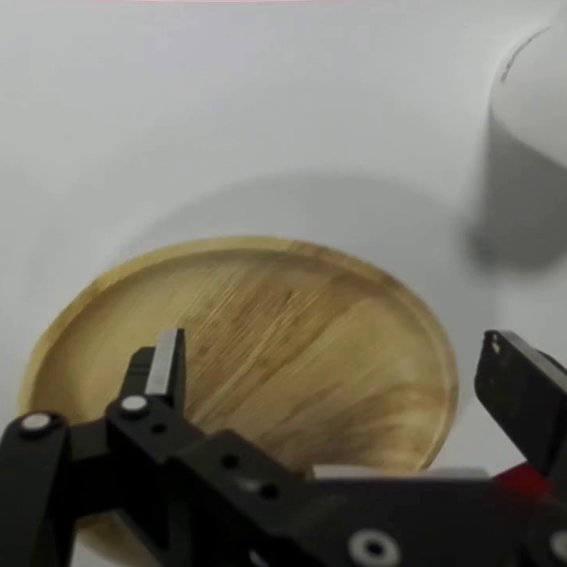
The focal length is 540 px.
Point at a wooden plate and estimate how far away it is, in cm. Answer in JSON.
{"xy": [320, 357], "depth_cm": 32.4}
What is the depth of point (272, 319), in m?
0.308
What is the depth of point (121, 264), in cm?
26.6
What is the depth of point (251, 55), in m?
0.247
